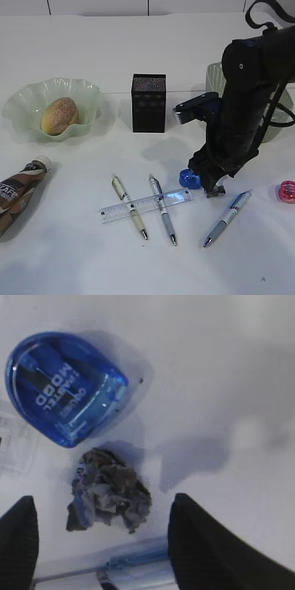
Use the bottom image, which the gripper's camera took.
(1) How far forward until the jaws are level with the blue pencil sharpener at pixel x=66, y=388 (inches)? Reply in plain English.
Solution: The forward distance from the fingertips along the approach axis to the blue pencil sharpener at pixel x=66, y=388 is 0.3 inches.
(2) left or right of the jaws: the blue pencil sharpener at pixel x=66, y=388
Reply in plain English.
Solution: Aligning the TCP with the blue pencil sharpener at pixel x=66, y=388 requires a shift to the left.
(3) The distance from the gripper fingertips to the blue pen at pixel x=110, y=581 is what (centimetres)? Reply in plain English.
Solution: The blue pen at pixel x=110, y=581 is located 4.6 centimetres from the end effector's fingertips.
